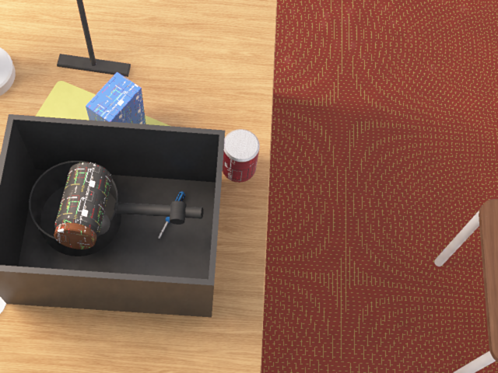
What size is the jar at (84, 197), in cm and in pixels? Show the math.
True span ≈ 15.6 cm
Edges: (72, 247), (94, 163)
Span in pixels = √((94 − 72)² + (247 − 163)²) = 87 px
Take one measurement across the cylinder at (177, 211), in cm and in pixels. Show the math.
True span ≈ 4.3 cm
Edges: (176, 224), (178, 201)
Span in pixels = √((178 − 176)² + (224 − 201)²) = 23 px
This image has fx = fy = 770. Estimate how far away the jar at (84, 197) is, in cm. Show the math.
Distance from the camera = focal length × true span ÷ span in pixels = 770 × 15.6 ÷ 87 = 138.1 cm
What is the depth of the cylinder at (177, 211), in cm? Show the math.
Distance from the camera = focal length × true span ÷ span in pixels = 770 × 4.3 ÷ 23 = 144.0 cm
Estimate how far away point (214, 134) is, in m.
1.43
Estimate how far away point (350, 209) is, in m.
2.51
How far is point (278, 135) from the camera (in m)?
2.61
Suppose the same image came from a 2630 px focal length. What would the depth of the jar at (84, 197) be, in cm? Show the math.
Distance from the camera = focal length × true span ÷ span in pixels = 2630 × 15.6 ÷ 87 = 471.6 cm
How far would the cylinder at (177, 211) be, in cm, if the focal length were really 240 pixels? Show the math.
Distance from the camera = focal length × true span ÷ span in pixels = 240 × 4.3 ÷ 23 = 44.9 cm
